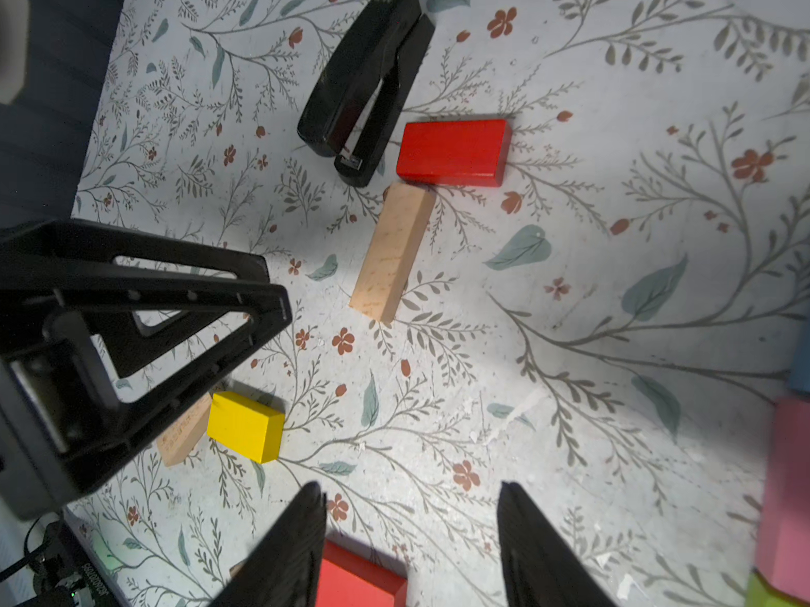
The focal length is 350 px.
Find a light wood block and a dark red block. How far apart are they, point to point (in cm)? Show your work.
Light wood block: at (404, 217), depth ≈ 19.9 cm
Dark red block: at (455, 151), depth ≈ 18.8 cm
Gap across the image ≈ 4.2 cm
Depth gap = 19.9 - 18.8 = 1.1 cm
Total distance = sqrt(gap across the image^2 + depth gap^2) = sqrt(4.2^2 + 1.1^2) = 4.3 cm
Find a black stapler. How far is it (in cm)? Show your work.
Pixel: (379, 52)
Opposite edges: (324, 67), (404, 101)
Apparent size = sqrt((404 - 324)^2 + (101 - 67)^2) = 87 px
Real size ≈ 5.1 cm
Depth = focal length * real size / apparent size = 350 * 5.1 / 87 = 20.5 cm
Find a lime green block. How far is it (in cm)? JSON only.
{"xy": [772, 598], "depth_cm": 11.9}
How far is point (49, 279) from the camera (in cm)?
7.7
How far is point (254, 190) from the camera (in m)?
0.282
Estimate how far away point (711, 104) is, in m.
0.152
